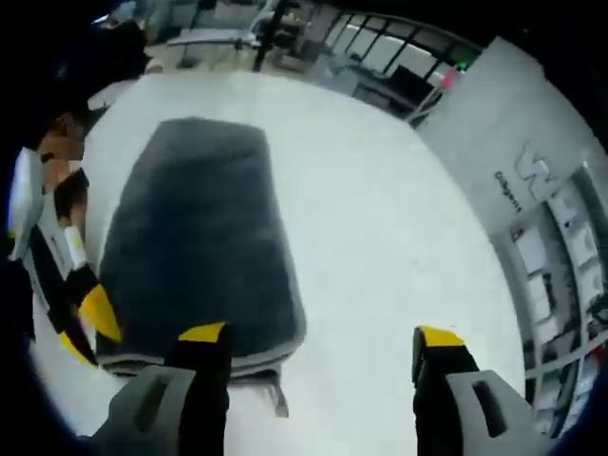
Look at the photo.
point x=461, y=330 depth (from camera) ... 27.9 centimetres
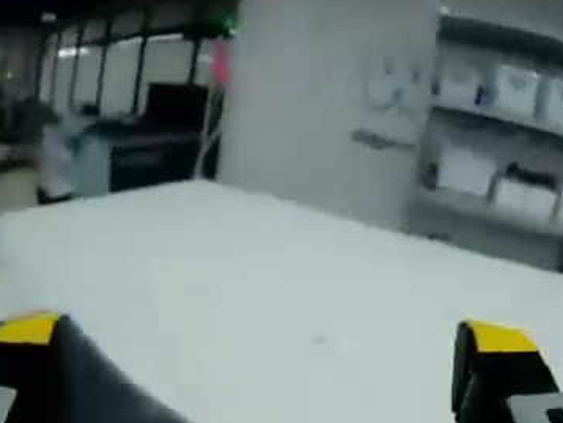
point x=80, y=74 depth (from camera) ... 442.5 centimetres
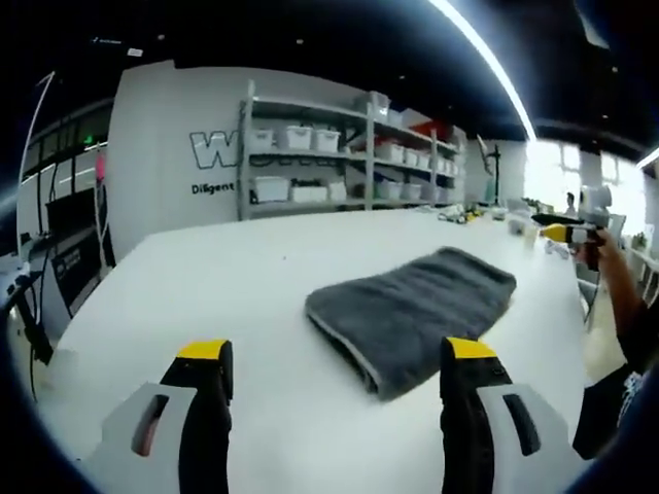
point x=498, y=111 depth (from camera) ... 295.7 centimetres
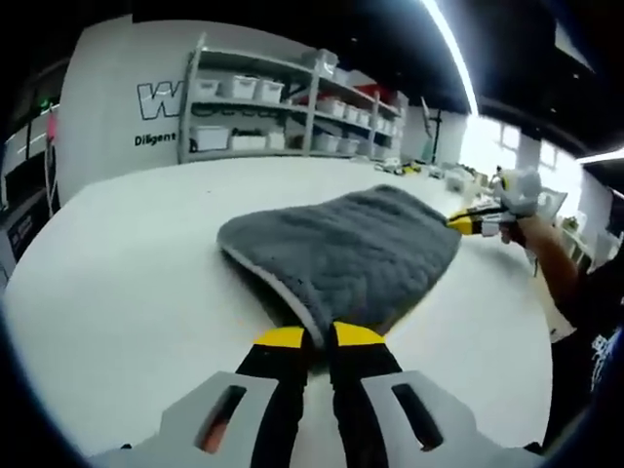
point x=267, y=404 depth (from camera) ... 5.4 centimetres
